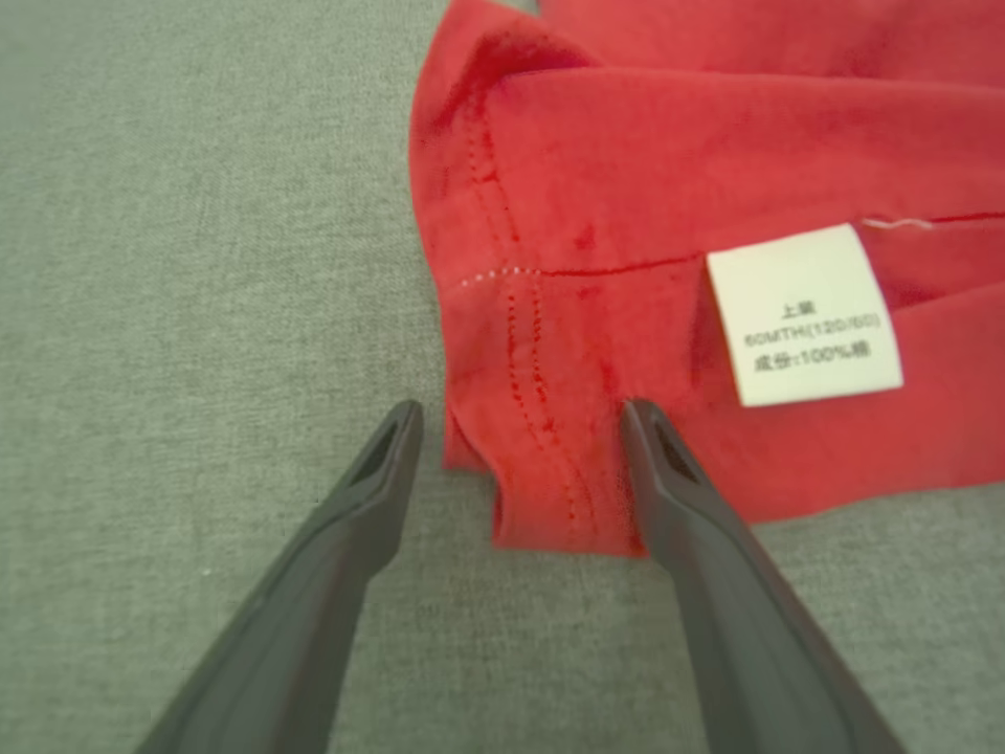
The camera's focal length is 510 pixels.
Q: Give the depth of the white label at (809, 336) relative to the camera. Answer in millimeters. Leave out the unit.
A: 82
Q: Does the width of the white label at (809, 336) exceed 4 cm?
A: No.
